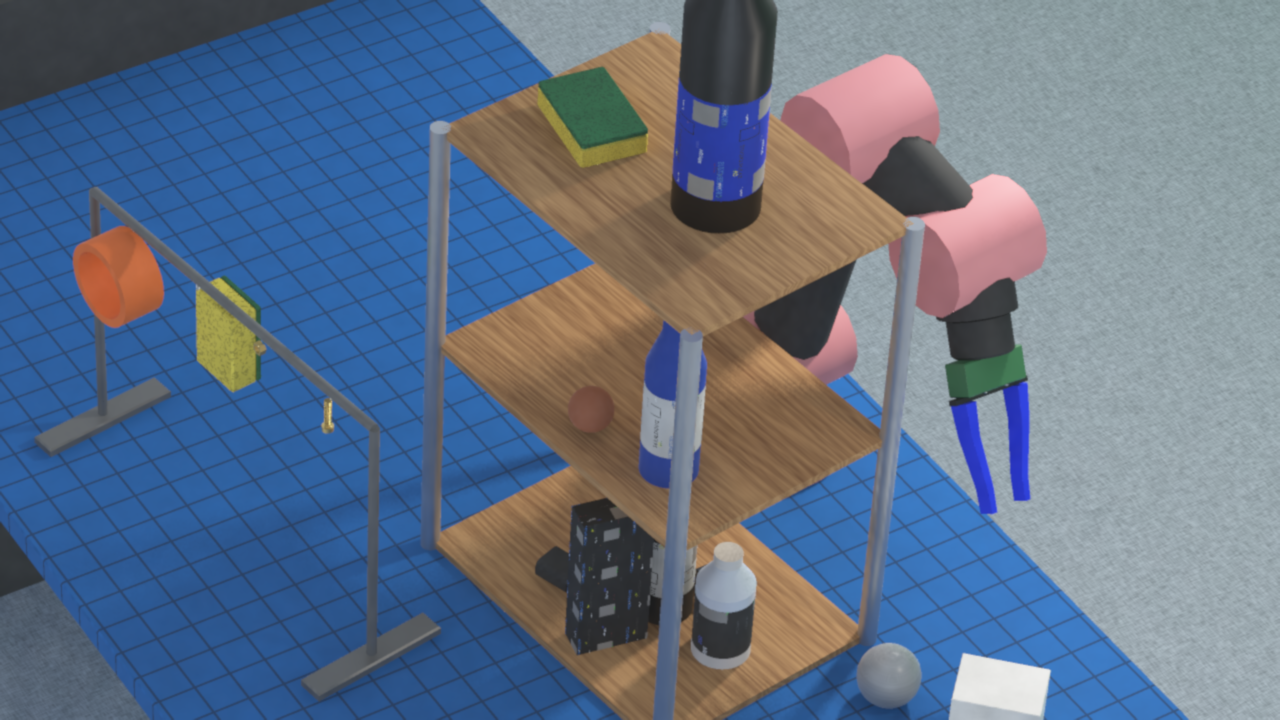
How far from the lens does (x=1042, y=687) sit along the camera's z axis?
450.5 centimetres

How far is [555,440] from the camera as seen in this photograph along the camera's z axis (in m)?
4.460

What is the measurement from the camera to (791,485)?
442.7 centimetres

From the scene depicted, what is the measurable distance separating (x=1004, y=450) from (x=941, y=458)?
0.089 meters

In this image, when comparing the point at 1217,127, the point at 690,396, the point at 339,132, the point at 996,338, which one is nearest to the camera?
the point at 690,396

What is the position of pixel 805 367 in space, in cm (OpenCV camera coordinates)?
(17.6, 0.8, 475.2)

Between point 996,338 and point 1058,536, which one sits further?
point 1058,536

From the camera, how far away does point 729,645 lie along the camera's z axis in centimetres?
459.7

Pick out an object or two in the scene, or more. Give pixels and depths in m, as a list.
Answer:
- ball [591,409]: 4.440 m
- sponge [227,337]: 4.560 m

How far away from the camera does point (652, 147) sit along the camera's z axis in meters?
4.379

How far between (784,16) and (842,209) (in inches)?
98.69

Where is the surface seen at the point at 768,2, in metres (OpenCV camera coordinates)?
(0.119, -0.331, 4.148)

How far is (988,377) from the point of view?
4533 millimetres

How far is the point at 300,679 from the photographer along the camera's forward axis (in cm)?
459.1

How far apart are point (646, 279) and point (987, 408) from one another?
1.976 meters

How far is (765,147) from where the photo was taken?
4.255 m

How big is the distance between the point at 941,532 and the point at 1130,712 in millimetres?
319

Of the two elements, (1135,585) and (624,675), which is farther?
(1135,585)
